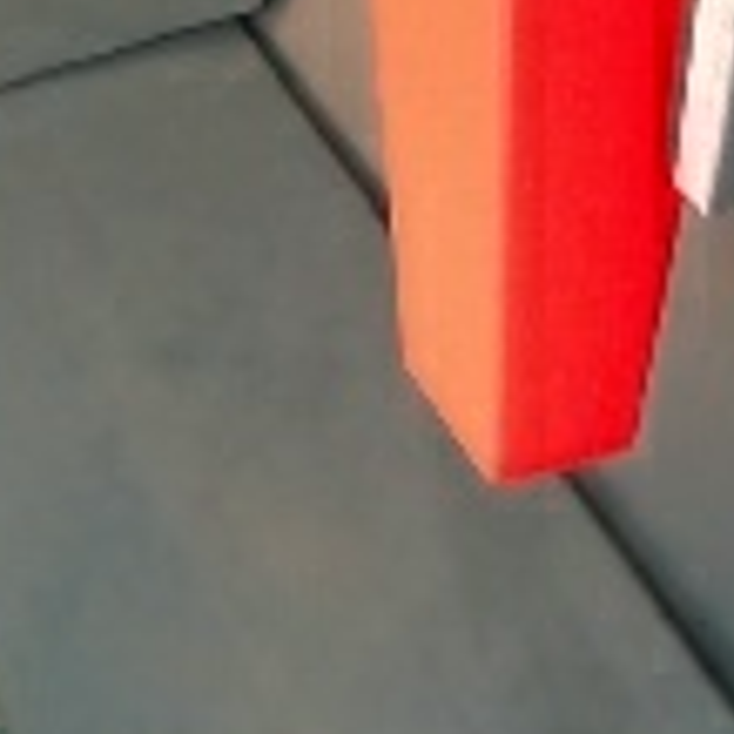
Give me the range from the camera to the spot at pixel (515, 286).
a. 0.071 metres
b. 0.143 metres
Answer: b
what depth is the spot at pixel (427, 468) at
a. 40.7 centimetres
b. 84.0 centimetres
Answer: a
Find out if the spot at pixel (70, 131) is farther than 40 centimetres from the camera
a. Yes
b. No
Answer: a
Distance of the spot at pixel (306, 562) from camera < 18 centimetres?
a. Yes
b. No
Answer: b
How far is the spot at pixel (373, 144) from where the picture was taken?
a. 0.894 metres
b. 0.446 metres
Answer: b
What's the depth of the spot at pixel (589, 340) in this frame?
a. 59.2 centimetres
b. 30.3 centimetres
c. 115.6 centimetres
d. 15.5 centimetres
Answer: d
